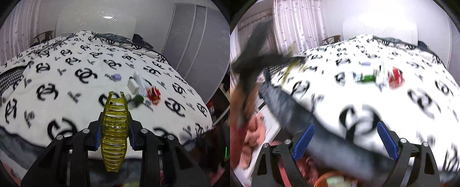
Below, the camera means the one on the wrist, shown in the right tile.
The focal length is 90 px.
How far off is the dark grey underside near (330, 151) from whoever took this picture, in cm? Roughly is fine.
15 cm
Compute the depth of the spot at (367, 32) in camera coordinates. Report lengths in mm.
1518 mm
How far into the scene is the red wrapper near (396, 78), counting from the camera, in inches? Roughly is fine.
9 in
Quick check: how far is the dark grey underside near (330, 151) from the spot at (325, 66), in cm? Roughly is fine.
41 cm
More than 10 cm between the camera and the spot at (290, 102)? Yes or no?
yes
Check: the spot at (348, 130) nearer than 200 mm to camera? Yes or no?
yes
